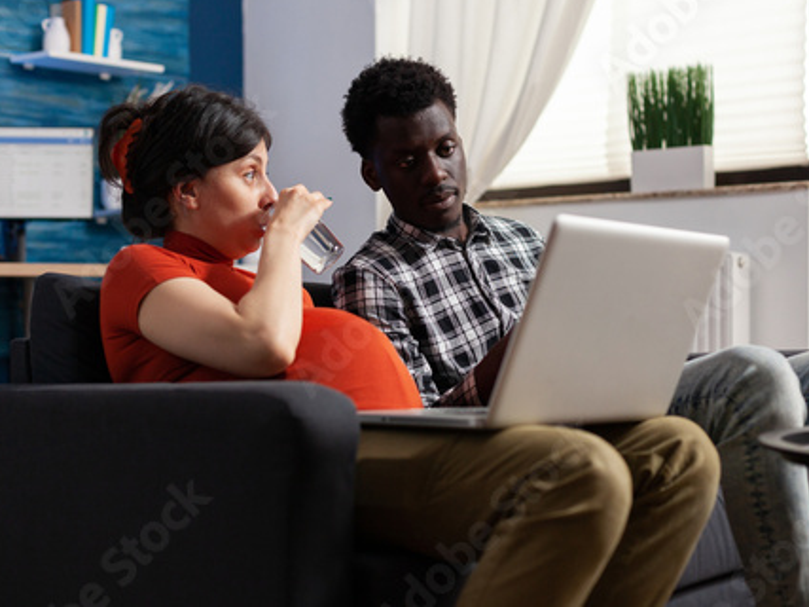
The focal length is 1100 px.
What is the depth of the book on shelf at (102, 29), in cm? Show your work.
Edge pixels: (105, 3), (102, 56)
True size ≈ 20.1 cm
Apparent size = √((105 - 102)² + (56 - 3)²) = 53 px
Depth = focal length · true size / apparent size = 1100 · 20.1 / 53 = 417.2 cm
